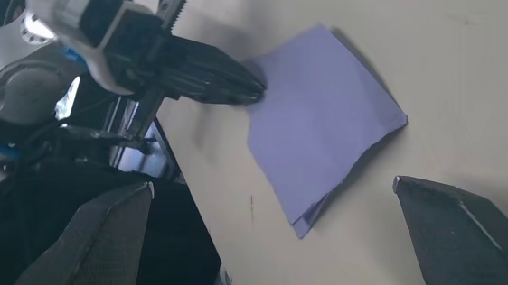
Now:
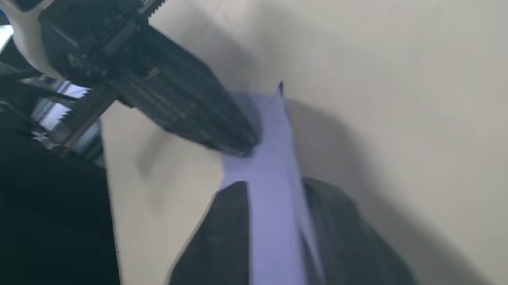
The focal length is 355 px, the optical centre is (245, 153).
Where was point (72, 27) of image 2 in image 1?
[123, 51]
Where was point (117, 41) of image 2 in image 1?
[154, 51]
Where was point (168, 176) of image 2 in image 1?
[216, 140]
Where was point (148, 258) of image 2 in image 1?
[217, 198]
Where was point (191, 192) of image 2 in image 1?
[233, 142]
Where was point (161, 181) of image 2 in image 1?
[212, 146]
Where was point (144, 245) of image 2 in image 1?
[212, 192]
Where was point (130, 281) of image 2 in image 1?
[209, 218]
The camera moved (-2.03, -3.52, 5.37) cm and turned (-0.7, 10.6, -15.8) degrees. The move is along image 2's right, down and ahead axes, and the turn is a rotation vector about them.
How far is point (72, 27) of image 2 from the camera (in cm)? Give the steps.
Match in image 1: (123, 51)
Lens distortion: small
Corrected for the turn = (123, 51) rotated by (0.7, -10.6, 15.8) degrees = (81, -3)
Parallax in y = -3 - 27 = -30 px
Pixels from centre = -3 - 153 = -156 px
Depth = (focal length × move down - pixels from centre × move ahead) / parallax = (355 × (-3.52) - (-156) × 5.37) / (-30) = (-1249.6 - (-837.72)) / (-30) = -411.88 / (-30) = 13.7 cm
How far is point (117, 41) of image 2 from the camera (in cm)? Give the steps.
Match in image 1: (154, 51)
Lens distortion: small
Corrected for the turn = (154, 51) rotated by (0.7, -10.6, 15.8) degrees = (115, 8)
Parallax in y = 8 - 41 = -33 px
Pixels from centre = 8 - 153 = -145 px
Depth = (focal length × move down - pixels from centre × move ahead) / parallax = (355 × (-3.52) - (-145) × 5.37) / (-33) = (-1249.6 - (-778.65)) / (-33) = -470.95 / (-33) = 14.3 cm
